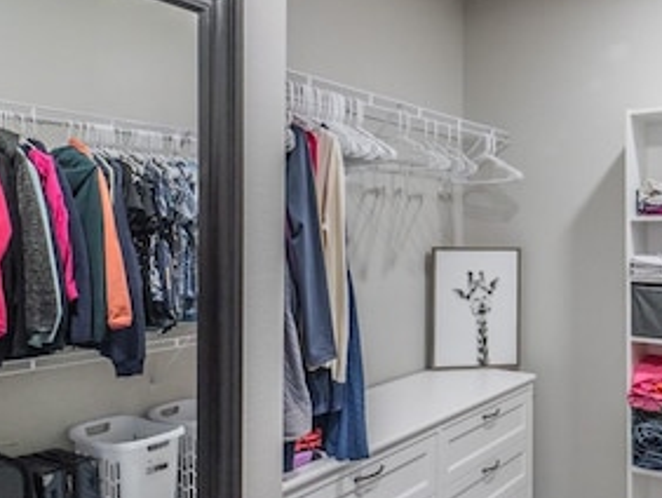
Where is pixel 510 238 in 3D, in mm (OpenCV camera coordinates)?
(938, -54, 3301)

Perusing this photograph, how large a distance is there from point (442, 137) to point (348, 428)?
69.4 inches

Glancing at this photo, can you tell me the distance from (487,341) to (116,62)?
231 cm

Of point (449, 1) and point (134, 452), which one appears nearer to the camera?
point (134, 452)

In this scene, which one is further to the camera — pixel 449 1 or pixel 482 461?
pixel 449 1

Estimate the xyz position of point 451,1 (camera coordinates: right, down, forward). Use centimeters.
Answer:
(65, -129, 344)

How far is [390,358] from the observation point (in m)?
3.09

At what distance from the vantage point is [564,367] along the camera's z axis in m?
3.10

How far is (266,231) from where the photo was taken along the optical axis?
164 centimetres

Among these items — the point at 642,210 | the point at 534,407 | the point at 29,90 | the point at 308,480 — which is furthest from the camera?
the point at 534,407

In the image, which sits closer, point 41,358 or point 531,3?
point 41,358

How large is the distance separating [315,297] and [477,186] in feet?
5.97

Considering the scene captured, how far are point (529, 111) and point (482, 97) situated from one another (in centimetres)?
30

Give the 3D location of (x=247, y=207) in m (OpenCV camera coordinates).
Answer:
(-0.17, -0.09, 1.59)

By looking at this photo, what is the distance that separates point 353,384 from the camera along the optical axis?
203cm

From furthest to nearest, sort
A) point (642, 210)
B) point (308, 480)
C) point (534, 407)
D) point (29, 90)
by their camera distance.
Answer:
point (534, 407), point (642, 210), point (308, 480), point (29, 90)

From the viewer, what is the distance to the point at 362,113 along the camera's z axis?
248cm

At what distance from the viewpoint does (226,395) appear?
1.50 metres

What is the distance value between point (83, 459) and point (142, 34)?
837mm

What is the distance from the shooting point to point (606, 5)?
9.72ft

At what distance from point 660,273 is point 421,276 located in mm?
1155

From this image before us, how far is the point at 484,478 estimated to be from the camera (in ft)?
8.85

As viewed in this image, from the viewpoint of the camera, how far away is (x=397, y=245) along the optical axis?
312 centimetres
